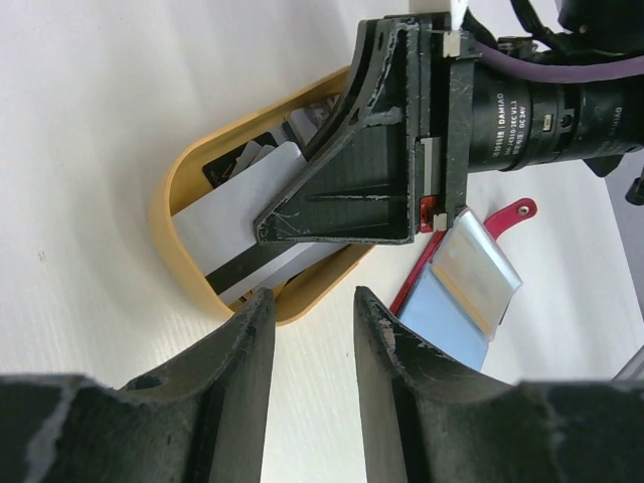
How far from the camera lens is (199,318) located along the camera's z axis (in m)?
0.237

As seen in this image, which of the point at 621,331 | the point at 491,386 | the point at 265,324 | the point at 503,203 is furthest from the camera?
the point at 621,331

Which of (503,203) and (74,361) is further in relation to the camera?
(503,203)

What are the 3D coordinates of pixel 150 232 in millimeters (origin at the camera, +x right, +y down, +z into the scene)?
(-89, -4, 224)

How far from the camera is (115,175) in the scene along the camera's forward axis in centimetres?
22.3

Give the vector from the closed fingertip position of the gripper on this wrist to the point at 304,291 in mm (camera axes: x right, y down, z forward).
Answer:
(-7, 10, 103)

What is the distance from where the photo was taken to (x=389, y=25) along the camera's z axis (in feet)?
0.576

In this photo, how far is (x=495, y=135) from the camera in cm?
20.0

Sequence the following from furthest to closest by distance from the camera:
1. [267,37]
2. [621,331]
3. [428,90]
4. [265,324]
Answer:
1. [621,331]
2. [267,37]
3. [428,90]
4. [265,324]

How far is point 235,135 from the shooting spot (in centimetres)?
24.0

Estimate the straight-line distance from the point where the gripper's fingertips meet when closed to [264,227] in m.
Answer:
0.077

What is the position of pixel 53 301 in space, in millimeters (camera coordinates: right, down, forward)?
(-125, 28, 199)

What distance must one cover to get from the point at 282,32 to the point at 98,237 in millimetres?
186

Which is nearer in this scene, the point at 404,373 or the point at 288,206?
the point at 404,373

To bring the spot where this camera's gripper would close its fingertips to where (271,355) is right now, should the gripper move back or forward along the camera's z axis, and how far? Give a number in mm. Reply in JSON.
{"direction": "back", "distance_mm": 18}

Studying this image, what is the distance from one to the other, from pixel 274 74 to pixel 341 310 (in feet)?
0.538

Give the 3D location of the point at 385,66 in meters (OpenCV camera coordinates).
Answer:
(0.027, -0.073, 0.182)

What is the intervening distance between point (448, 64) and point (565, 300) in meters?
0.375

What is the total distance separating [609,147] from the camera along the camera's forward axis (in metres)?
0.215

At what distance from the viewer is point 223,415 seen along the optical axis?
0.067 m

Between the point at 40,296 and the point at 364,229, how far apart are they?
15.5cm

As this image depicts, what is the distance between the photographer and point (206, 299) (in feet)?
0.698

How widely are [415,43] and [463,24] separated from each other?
3.4 cm

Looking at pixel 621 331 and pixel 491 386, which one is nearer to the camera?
pixel 491 386

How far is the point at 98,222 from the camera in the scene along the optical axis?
215 mm

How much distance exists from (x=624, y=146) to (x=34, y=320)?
0.294m

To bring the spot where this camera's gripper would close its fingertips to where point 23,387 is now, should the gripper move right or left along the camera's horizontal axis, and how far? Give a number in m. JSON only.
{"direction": "left", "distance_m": 0.020}
